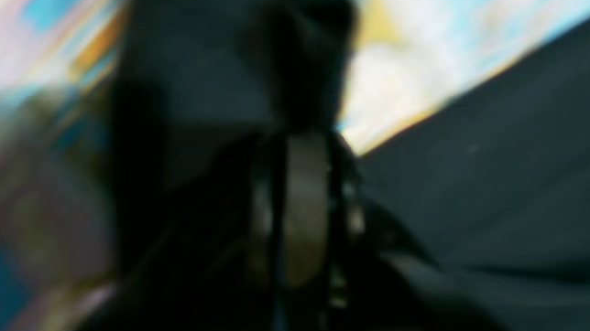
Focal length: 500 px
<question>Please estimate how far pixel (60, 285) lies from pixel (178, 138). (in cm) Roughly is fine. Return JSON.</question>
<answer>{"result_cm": 5}</answer>
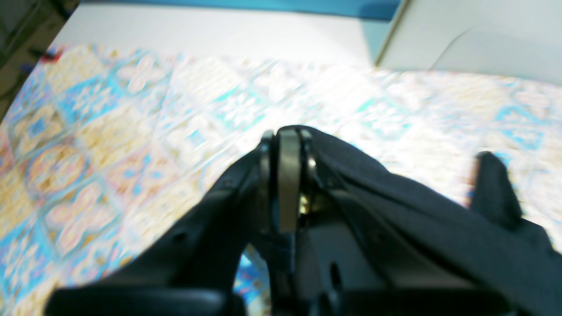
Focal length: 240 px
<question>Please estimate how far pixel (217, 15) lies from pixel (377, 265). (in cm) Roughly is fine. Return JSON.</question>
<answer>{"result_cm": 64}</answer>
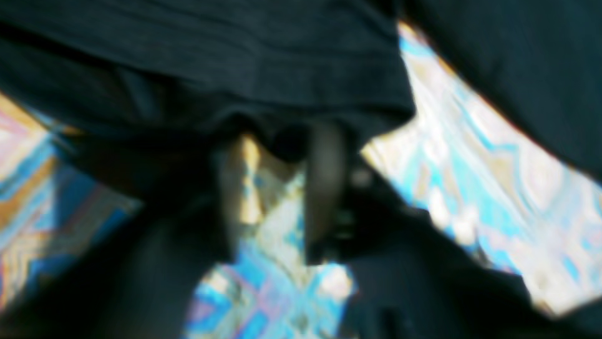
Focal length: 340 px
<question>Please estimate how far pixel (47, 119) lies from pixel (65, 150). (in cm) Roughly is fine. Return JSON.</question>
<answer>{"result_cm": 1}</answer>
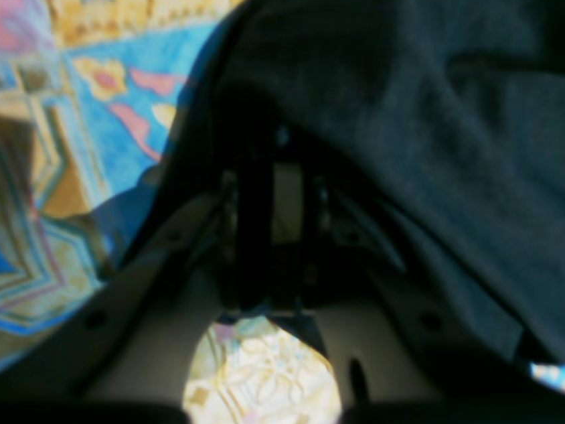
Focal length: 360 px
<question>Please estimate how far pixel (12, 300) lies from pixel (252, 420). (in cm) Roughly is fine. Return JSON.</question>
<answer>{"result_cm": 10}</answer>
